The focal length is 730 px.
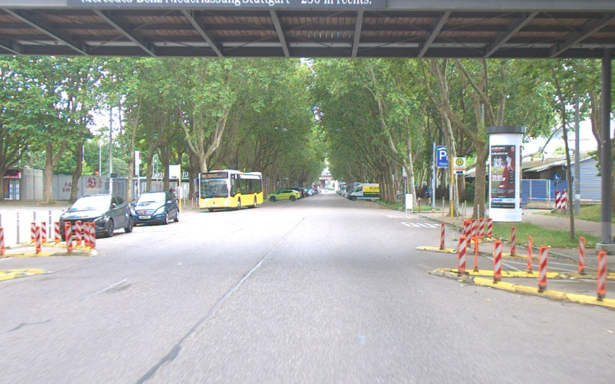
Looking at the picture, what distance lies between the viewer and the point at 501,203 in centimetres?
3056

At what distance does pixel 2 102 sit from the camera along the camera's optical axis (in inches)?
2407

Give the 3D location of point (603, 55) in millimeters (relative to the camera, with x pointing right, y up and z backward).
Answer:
(7703, 3396, -18742)

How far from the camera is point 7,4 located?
1416 cm

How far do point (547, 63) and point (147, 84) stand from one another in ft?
152

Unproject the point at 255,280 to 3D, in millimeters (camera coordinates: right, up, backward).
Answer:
(-884, -1431, -12600)

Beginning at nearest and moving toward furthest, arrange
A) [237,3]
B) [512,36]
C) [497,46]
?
[237,3], [512,36], [497,46]

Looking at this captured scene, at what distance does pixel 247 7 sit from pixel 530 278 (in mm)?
7159

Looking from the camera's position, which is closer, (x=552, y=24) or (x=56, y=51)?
(x=552, y=24)

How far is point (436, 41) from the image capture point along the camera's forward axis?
17.6 metres

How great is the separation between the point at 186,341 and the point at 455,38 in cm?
1209

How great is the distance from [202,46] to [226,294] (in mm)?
9432

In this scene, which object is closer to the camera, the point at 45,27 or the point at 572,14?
the point at 572,14

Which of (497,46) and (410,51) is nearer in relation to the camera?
(497,46)

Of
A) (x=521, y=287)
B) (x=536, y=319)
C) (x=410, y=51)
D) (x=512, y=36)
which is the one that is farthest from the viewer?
(x=410, y=51)

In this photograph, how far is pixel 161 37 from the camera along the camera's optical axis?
17747 millimetres

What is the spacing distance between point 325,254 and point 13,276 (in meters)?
6.88

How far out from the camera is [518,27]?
1537 centimetres

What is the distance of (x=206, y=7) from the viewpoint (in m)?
13.9

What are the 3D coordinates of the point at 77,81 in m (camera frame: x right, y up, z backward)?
(-19.49, 8.96, -63.20)

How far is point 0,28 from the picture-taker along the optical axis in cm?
1671

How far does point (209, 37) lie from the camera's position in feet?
54.6

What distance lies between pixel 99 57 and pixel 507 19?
10242mm
